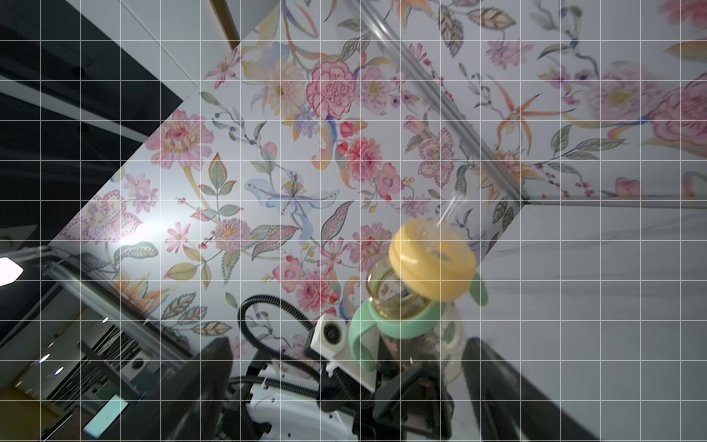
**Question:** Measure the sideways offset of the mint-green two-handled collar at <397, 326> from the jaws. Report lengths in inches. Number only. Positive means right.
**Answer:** 1.4

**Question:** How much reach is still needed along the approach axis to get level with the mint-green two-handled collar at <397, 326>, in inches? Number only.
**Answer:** 2.5

